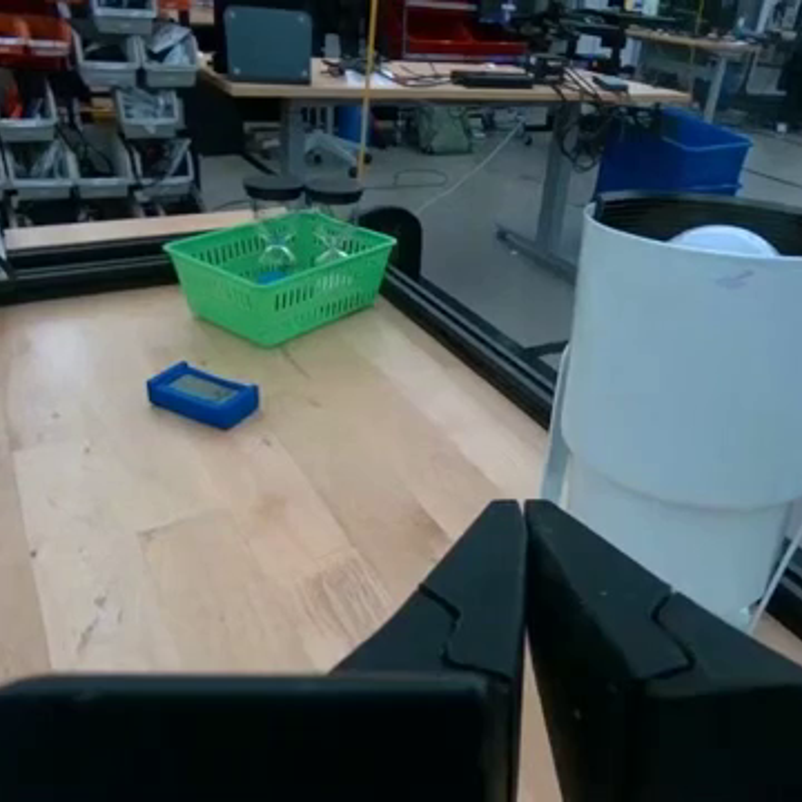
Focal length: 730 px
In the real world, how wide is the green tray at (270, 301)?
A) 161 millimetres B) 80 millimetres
A
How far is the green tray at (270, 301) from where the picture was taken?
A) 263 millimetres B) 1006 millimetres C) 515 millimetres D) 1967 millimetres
C
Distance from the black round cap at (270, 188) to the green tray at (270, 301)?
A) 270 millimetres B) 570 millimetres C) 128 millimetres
C
